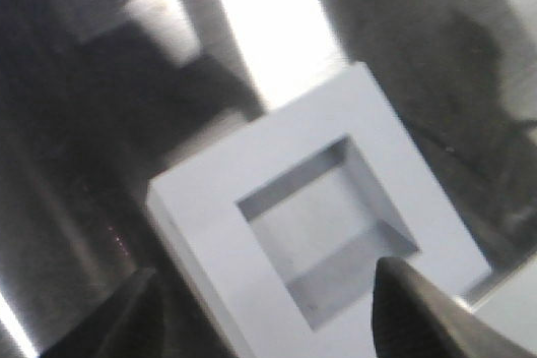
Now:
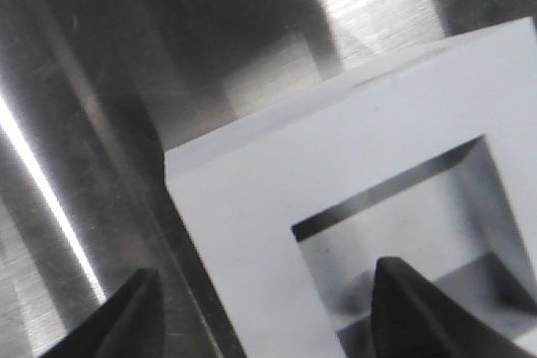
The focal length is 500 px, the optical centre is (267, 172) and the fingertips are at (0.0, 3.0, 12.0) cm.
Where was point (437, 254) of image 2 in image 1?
[343, 223]
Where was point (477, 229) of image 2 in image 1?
[366, 204]
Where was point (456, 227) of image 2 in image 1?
[351, 203]
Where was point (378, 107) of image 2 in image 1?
[277, 122]
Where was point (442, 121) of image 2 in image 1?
[319, 127]
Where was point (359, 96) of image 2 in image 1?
[265, 116]
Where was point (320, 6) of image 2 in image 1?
[247, 86]
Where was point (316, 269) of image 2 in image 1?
[262, 239]
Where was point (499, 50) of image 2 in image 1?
[348, 81]
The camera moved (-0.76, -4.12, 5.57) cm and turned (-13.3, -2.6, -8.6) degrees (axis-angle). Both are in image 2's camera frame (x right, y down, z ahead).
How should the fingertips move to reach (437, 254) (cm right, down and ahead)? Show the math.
Same point in image 1: (343, 223)
Lens distortion: small
Corrected for the turn = (343, 223) rotated by (13.3, 2.6, 8.6) degrees = (367, 119)
Disparity in y = 119 − 254 = -135 px
Pixels from centre = 119 − 172 = -53 px
Depth = (focal length × move down − pixels from centre × move ahead) ÷ disparity = (500 × (-4.12) − (-53) × 5.57) ÷ (-135) = (-2060 − (-295.21)) ÷ (-135) = -1764.79 ÷ (-135) = 13.1 cm
Right of the camera = (x − centre x) × depth ÷ focal length = (437 − 267) × 13.1 ÷ 500 = 4.5 cm
Down from the camera = (y − centre y) × depth ÷ focal length = (254 − 172) × 13.1 ÷ 500 = 2.1 cm
Offset = (right, down, depth) − fingertips = (4.5, 2.1, 13.1) − (0.0, 3.0, 12.0) = (4.5, -0.9, 1.1) cm
Between the fingers? maybe
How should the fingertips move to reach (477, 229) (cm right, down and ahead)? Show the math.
Same point in image 1: (366, 204)
Lens distortion: small
Corrected for the turn = (366, 204) rotated by (13.3, 2.6, 8.6) degrees = (394, 104)
Disparity in y = 104 − 229 = -125 px
Pixels from centre = 104 − 172 = -68 px
Depth = (focal length × move down − pixels from centre × move ahead) ÷ disparity = (500 × (-4.12) − (-68) × 5.57) ÷ (-125) = (-2060 − (-378.76)) ÷ (-125) = -1681.24 ÷ (-125) = 13.4 cm
Right of the camera = (x − centre x) × depth ÷ focal length = (477 − 267) × 13.4 ÷ 500 = 5.6 cm
Down from the camera = (y − centre y) × depth ÷ focal length = (229 − 172) × 13.4 ÷ 500 = 1.5 cm
Offset = (right, down, depth) − fingertips = (5.6, 1.5, 13.4) − (0.0, 3.0, 12.0) = (5.6, -1.5, 1.4) cm
Between the fingers? no
